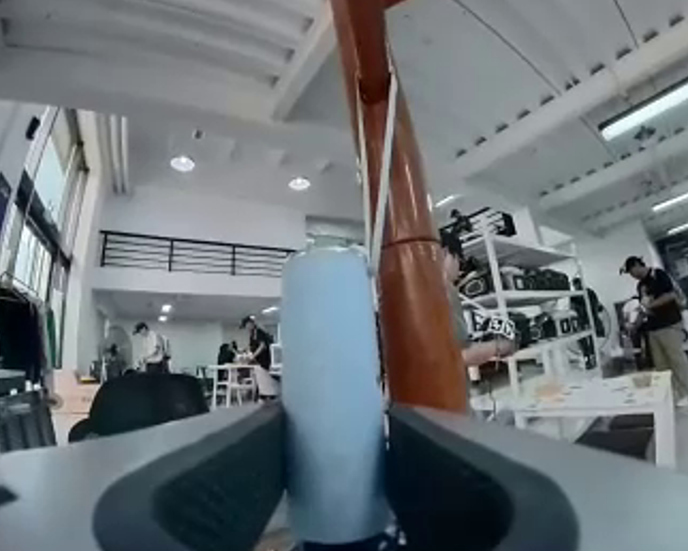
I'd like the distance from the camera to pixel (x=84, y=240). Use centimetres. Roughly is fine. Spell it out.
Five hundred sixteen centimetres.
Work out how far the handle near (x=334, y=374) is from the camera's viewpoint. Use centimetres. Roughly is fine. Spell it out.
Ten centimetres.
Which is farther out, pixel (x=516, y=250) or pixel (x=404, y=39)?
Pixel (x=516, y=250).
Say which is more distant from the camera: pixel (x=560, y=216) or pixel (x=206, y=295).
Pixel (x=206, y=295).
